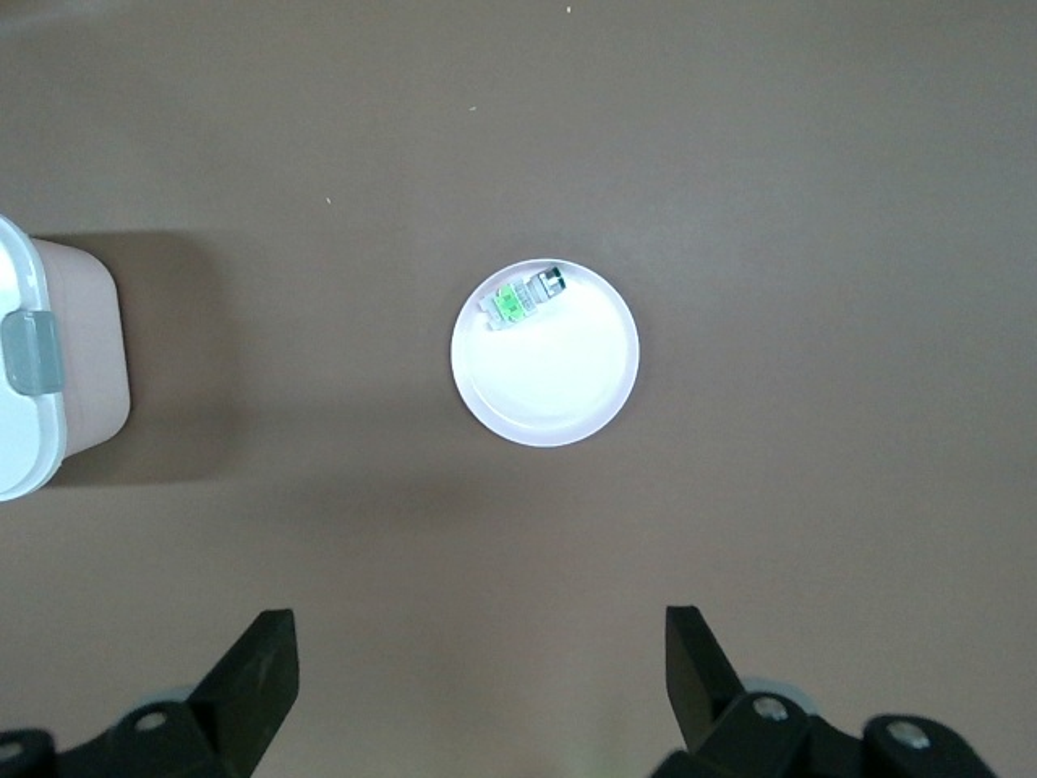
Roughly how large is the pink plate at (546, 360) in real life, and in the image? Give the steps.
Physical span ≈ 18.6 cm
Opposite edges: (451, 353), (639, 353)
Span in the image = 639 - 451 = 188 px
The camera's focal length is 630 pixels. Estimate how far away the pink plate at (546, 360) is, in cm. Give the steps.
Distance from the camera = focal length × physical span / span in the image = 630 × 18.6 / 188 = 62.3 cm
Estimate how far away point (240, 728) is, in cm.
11.9
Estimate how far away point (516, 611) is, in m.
0.669
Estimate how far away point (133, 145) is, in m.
0.614
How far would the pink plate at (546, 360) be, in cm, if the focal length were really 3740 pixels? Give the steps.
Distance from the camera = focal length × physical span / span in the image = 3740 × 18.6 / 188 = 370.0 cm
